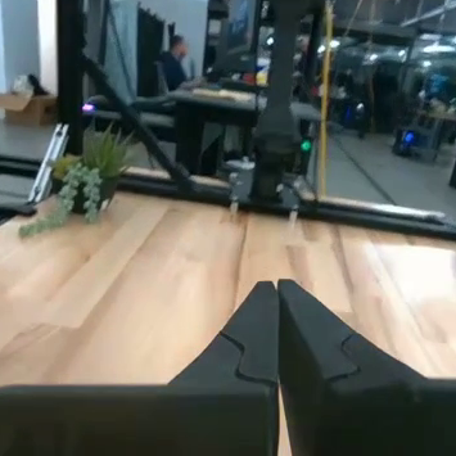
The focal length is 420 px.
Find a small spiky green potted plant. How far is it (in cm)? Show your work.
Position in the image: (86, 174)
Opposite edges: (59, 226), (109, 127)
Size in pixels = sqrt((109 - 59)^2 + (226 - 127)^2) = 111 px
Physical size: about 16.3 cm
Distance = focal length * physical size / size in pixels = 420 * 16.3 / 111 = 61.7 cm
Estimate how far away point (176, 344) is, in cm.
37.8
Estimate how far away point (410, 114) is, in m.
5.744
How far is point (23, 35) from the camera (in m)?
5.491
